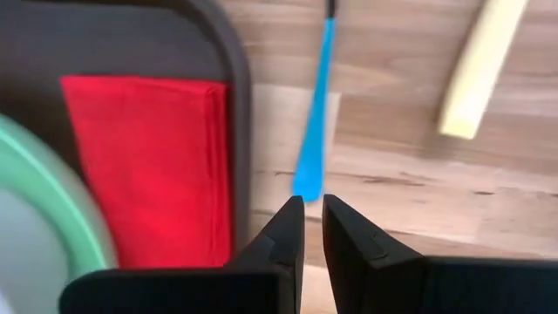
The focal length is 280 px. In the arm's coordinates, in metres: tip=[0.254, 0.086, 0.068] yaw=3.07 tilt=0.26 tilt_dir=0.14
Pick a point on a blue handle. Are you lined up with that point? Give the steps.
Blue handle: at (316, 131)
Spot straight below the gripper: (331, 139)
Error right in the image ≈ -0.009 m
Error up in the image ≈ 0.005 m
Image right, in the arm's axes = (cos(yaw), sin(yaw)) = (cos(3.07), sin(3.07)) = (-0.997, 0.072)
Image up, in the arm's axes = (-sin(yaw), cos(yaw)) = (-0.072, -0.997)
Move = error right × image right + error up × image up = -0.009 × (-0.997, 0.072) + 0.005 × (-0.072, -0.997) = (0.009, -0.006) m
Goal = tip + move = (0.254, 0.086) + (0.009, -0.006) = (0.263, 0.080) m
Distance to move = √(0.009² + (-0.006)²) = 0.011 m
Lined up (within 0.02 m)? 0.011 < 0.02, so yes
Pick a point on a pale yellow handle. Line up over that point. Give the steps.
Pale yellow handle: at (481, 71)
Spot straight below the gripper: (331, 139)
Error right in the image ≈ 0.073 m
Error up in the image ≈ 0.044 m
Image right, in the arm's axes = (cos(yaw), sin(yaw)) = (cos(3.07), sin(3.07)) = (-0.997, 0.072)
Image up, in the arm's axes = (-sin(yaw), cos(yaw)) = (-0.072, -0.997)
Move = error right × image right + error up × image up = 0.073 × (-0.997, 0.072) + 0.044 × (-0.072, -0.997) = (-0.076, -0.039) m
Goal = tip + move = (0.254, 0.086) + (-0.076, -0.039) = (0.178, 0.047) m
Distance to move = √((-0.076)² + (-0.039)²) = 0.085 m
Lined up to begin with (within 0.02 m)? 0.085 ≥ 0.02, so no
